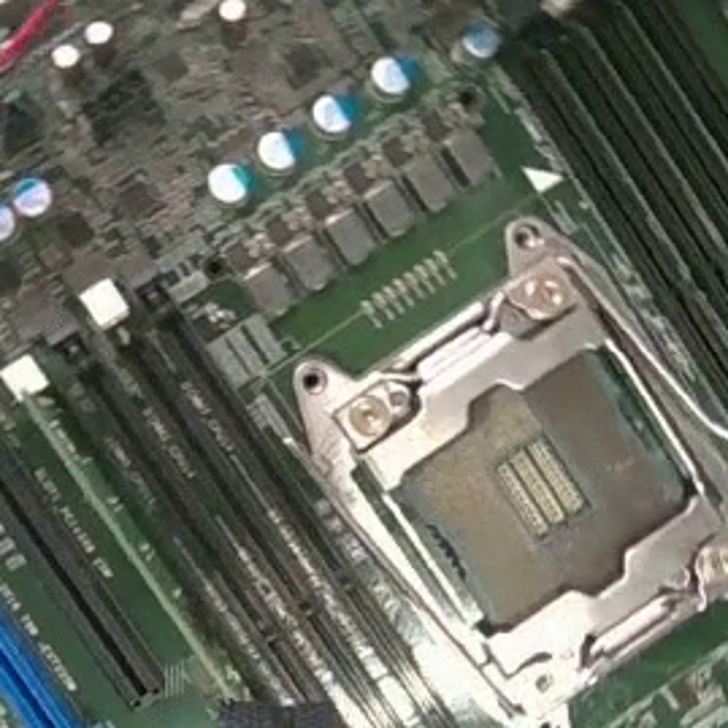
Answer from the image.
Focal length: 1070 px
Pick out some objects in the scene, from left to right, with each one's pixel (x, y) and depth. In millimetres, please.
black PCIe slot: [193, 548]; 233 mm
blue capacitor: [334, 115]; 224 mm
blue capacitor: [480, 41]; 224 mm

